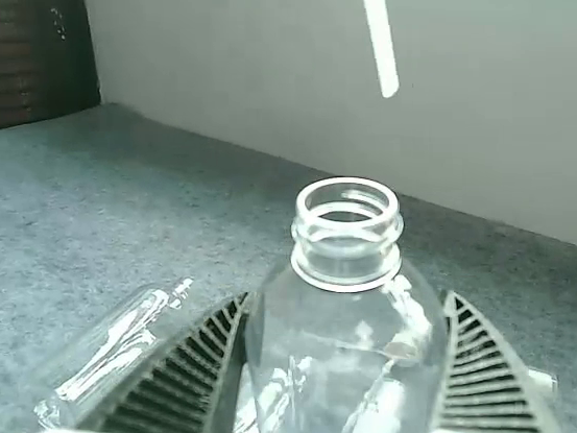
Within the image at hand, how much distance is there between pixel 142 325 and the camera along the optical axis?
0.280 m

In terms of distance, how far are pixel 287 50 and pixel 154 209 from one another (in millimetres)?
221

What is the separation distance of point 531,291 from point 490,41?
8.29 inches

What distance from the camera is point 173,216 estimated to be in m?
0.443

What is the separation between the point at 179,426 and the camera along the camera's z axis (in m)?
0.084

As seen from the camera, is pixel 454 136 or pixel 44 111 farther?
pixel 44 111

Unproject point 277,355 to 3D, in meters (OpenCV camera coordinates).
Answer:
(-0.003, 0.031, 0.106)

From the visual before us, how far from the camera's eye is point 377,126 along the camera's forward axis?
48.4 centimetres

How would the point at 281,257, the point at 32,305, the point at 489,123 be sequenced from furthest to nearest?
the point at 489,123 > the point at 281,257 > the point at 32,305

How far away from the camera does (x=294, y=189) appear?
1.635 ft

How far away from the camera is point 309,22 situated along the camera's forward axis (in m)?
0.481

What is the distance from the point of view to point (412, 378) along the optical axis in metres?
0.099

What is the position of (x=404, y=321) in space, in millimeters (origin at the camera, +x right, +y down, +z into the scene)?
(25, 22, 99)

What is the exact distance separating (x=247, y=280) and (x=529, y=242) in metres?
0.253

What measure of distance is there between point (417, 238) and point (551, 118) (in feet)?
0.493

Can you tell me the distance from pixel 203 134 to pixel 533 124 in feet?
1.320

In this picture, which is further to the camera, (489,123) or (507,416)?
(489,123)

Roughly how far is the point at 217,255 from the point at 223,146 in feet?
0.812

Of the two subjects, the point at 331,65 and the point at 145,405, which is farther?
the point at 331,65

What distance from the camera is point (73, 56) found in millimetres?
677

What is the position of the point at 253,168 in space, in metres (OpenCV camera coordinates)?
(-0.041, -0.056, 0.544)

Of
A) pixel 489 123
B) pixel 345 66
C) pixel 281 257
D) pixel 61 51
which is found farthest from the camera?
pixel 61 51

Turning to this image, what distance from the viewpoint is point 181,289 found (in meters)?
0.346
